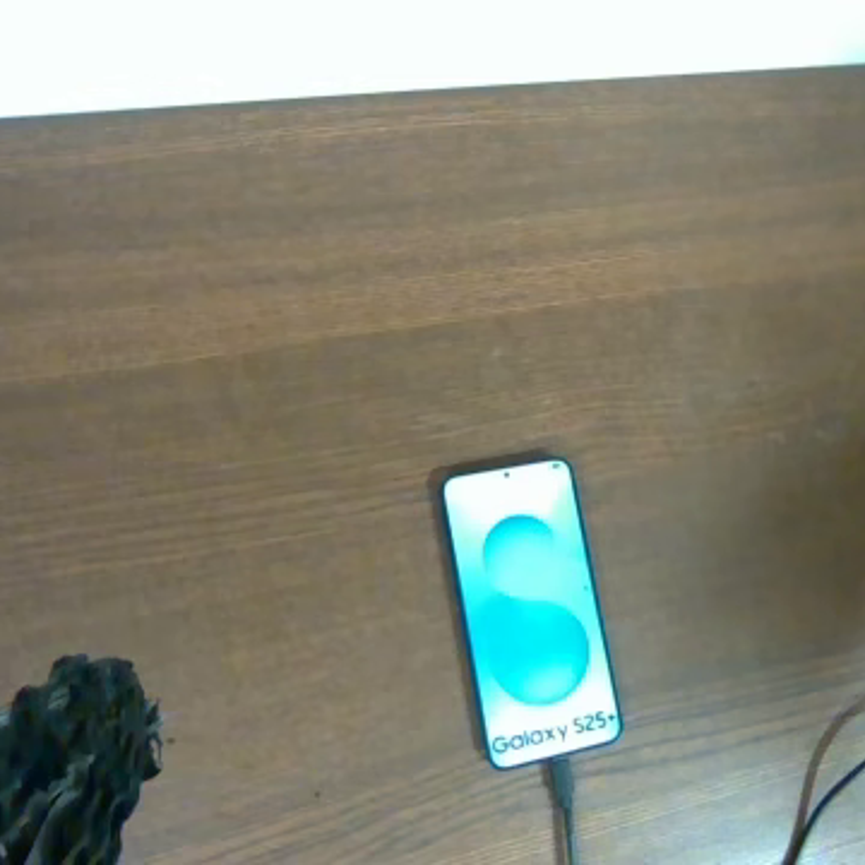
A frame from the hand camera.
- the phone maximum length (inches): 6.1
- grip width for the phone (inches): 2.9
